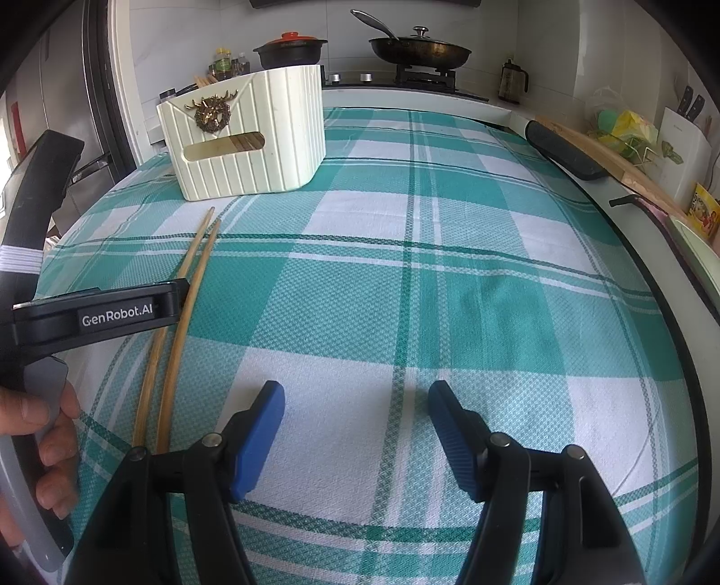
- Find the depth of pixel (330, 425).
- about 11.1 centimeters
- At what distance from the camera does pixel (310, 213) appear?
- about 21.7 centimeters
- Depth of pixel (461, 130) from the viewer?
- about 42.3 centimeters
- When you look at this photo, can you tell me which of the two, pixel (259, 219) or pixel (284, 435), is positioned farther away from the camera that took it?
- pixel (259, 219)
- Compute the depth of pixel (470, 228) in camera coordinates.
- about 20.1 centimeters
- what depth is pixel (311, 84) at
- about 19.9 centimeters
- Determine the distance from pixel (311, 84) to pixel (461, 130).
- about 36.0 centimeters
